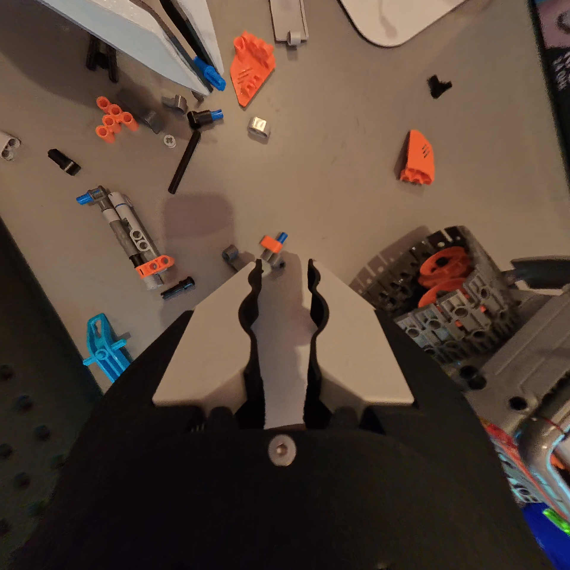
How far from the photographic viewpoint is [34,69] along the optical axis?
0.155 meters

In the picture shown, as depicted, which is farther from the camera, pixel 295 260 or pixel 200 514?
pixel 295 260

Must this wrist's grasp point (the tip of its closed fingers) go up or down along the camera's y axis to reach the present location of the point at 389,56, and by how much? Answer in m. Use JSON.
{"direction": "up", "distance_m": 0.162}

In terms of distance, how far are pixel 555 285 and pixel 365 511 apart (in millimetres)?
179

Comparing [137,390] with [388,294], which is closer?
[137,390]

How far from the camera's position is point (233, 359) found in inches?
2.89

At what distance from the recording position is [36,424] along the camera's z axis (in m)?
0.147

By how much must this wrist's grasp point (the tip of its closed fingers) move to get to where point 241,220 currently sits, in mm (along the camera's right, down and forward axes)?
(-33, -33, 25)

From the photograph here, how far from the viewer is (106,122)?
0.516ft

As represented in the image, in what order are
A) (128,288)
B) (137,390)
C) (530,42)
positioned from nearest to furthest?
(137,390) < (128,288) < (530,42)

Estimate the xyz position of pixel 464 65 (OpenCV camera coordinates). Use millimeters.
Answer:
(145, -178, 193)

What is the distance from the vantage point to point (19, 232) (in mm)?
159

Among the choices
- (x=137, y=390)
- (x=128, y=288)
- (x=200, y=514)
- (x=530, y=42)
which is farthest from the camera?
(x=530, y=42)

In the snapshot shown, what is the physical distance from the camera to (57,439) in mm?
150

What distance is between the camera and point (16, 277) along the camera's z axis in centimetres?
15.1

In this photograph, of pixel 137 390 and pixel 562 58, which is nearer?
pixel 137 390

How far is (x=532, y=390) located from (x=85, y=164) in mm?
270

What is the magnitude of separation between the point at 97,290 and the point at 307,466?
0.603 feet

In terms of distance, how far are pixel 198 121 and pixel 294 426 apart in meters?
0.236

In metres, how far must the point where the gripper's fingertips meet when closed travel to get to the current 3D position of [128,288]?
0.114

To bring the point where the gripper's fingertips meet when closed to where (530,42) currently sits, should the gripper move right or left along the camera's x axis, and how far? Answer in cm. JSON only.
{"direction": "right", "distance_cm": 20.4}

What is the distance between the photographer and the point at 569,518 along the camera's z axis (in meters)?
0.090

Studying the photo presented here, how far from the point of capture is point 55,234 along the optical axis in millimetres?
162

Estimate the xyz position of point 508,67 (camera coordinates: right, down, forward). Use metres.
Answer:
(0.185, -0.180, 0.198)

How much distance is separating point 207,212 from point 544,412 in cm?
20.0

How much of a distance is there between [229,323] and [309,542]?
0.060m

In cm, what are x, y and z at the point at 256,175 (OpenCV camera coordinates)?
(-2.1, -8.2, 17.7)
